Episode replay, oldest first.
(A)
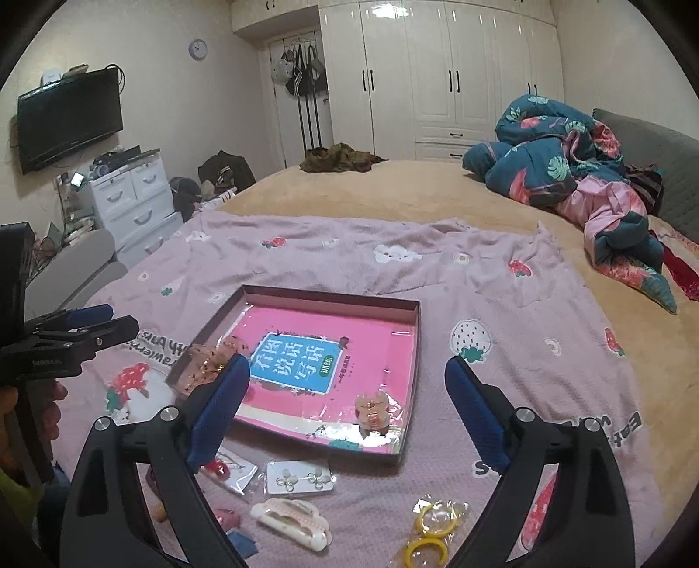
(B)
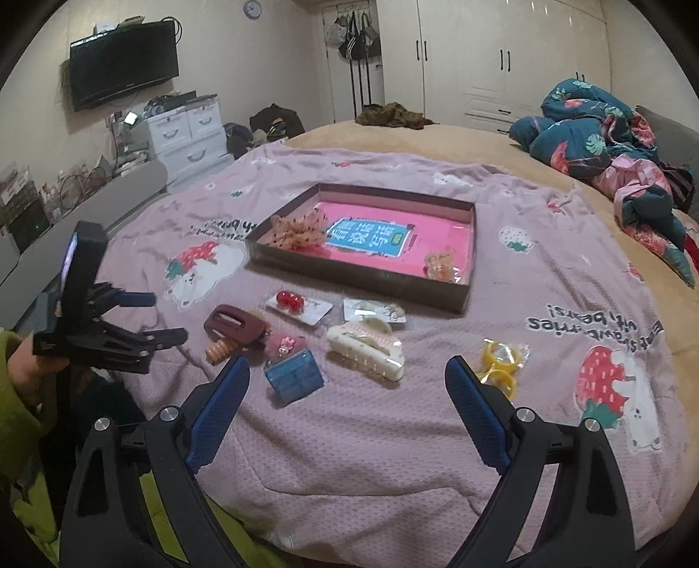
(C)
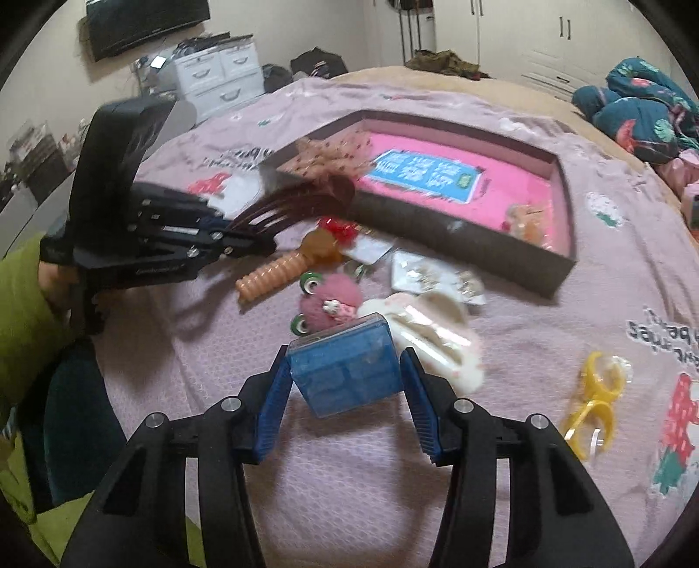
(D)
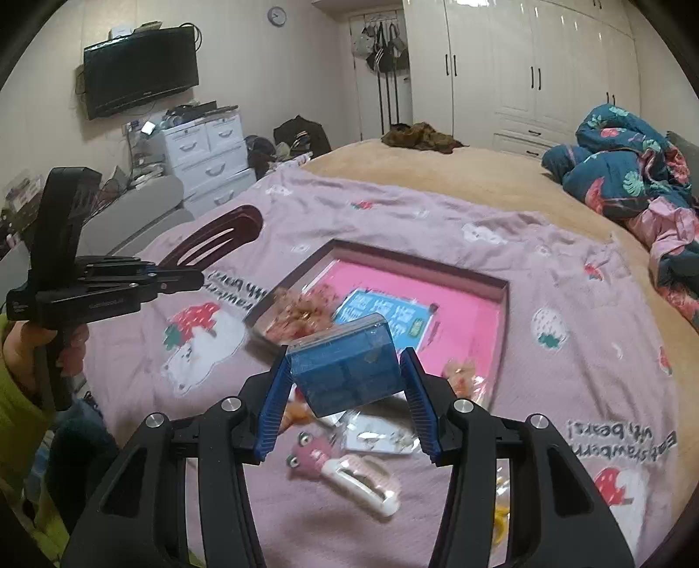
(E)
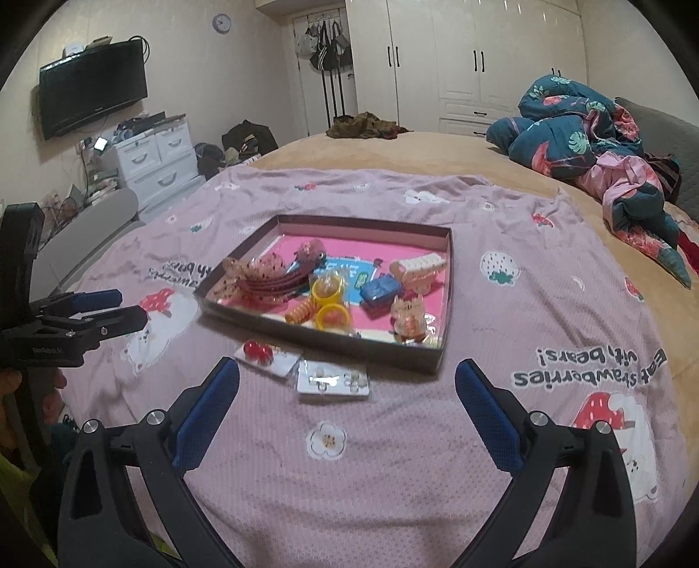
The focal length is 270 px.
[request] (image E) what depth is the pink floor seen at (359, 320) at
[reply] about 30.3 centimetres
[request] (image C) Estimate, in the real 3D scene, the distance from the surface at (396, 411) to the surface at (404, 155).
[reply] about 29.5 centimetres
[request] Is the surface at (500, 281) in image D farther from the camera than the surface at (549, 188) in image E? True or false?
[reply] false
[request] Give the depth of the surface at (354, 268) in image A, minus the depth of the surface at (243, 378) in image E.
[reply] 25.9 centimetres
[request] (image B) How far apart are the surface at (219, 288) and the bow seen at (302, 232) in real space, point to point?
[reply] about 14.6 centimetres
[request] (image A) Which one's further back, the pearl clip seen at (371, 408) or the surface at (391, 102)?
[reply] the surface at (391, 102)
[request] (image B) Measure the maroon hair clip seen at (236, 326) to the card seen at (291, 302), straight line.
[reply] about 6.5 centimetres
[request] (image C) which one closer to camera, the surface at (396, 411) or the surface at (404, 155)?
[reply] the surface at (396, 411)
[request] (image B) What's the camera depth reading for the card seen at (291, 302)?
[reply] about 28.7 centimetres
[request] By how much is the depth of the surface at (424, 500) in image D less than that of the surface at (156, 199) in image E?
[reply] 101.8 centimetres
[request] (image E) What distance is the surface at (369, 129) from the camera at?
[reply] about 128.8 centimetres
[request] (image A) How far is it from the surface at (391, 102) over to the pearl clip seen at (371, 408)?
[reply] about 259.8 centimetres
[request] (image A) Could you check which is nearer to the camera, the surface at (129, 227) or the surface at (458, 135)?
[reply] the surface at (129, 227)
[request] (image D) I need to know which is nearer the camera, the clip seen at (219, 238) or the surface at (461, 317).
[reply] the clip seen at (219, 238)
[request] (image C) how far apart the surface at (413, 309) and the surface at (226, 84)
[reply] about 164.0 centimetres
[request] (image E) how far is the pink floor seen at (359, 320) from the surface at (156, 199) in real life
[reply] about 152.2 centimetres
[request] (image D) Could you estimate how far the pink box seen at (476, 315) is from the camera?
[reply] about 34.6 centimetres
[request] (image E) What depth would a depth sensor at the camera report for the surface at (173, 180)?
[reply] about 128.1 centimetres
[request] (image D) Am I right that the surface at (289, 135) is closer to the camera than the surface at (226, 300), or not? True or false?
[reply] false
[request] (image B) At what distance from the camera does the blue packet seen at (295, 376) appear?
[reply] about 21.1 centimetres
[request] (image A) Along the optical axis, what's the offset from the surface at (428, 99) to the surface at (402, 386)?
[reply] about -164.0 centimetres
